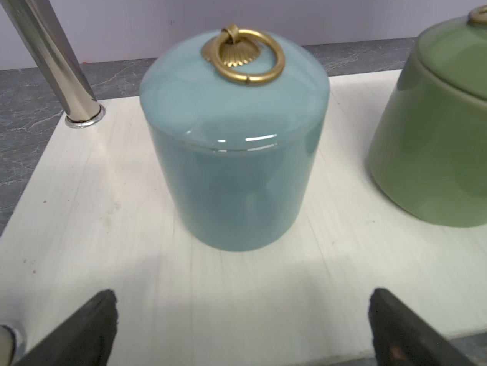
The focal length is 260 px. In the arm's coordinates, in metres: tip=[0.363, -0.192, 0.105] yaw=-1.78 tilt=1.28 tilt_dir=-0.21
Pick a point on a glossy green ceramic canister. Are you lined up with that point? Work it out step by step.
Glossy green ceramic canister: at (463, 137)
Going straight down, the gripper lands at: (237, 328)
Gap right in the picture: about 0.095 m
Gap up in the picture: about 0.050 m
Picture right, in the arm's axes = (cos(yaw), sin(yaw)) = (cos(-1.78), sin(-1.78)) = (-0.208, -0.978)
Picture up, in the arm's axes = (-sin(yaw), cos(yaw)) = (0.978, -0.208)
Move = gap right * picture right + gap up * picture up = 0.095 * (-0.208, -0.978) + 0.050 * (0.978, -0.208) = (0.029, -0.103) m
Goal = tip + move = (0.363, -0.192) + (0.029, -0.103) = (0.392, -0.295) m
Length of the move = sqrt(0.029^2 + (-0.103)^2) = 0.107 m
Lined up (within 0.02 m)? 0.107 >= 0.02, so no
